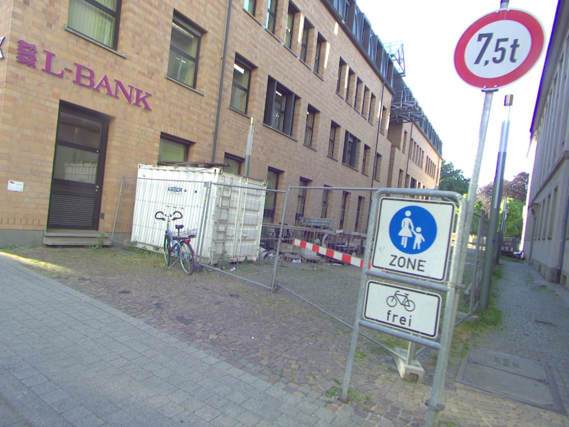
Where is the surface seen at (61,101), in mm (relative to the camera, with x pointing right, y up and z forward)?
(-5512, 2663, 8586)

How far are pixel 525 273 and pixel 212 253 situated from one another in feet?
59.4

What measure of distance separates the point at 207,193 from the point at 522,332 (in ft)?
22.3

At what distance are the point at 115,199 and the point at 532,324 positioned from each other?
34.6ft

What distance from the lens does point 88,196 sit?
9.66 m

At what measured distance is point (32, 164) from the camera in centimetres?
815

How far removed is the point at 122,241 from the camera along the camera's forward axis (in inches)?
400

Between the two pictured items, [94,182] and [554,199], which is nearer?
[94,182]

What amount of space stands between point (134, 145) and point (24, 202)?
324cm

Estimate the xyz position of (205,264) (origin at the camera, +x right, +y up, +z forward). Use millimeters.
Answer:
(-1825, -1123, 7958)

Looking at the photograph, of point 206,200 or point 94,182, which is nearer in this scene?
point 206,200

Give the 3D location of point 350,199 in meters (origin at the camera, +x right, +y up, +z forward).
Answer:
(4.65, 0.95, 25.08)

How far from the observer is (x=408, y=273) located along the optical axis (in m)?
2.76

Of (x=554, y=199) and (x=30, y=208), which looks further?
(x=554, y=199)

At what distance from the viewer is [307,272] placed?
32.0 feet

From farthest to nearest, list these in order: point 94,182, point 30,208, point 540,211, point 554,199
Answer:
point 540,211 → point 554,199 → point 94,182 → point 30,208

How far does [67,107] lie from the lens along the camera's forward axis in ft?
29.5

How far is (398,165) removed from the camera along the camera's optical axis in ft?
113

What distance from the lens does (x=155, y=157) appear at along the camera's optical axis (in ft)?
35.9

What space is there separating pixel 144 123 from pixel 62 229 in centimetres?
372

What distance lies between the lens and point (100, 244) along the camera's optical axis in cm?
927

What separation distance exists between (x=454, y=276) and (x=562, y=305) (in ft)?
32.8

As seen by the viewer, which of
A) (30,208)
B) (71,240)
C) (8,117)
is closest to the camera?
(8,117)
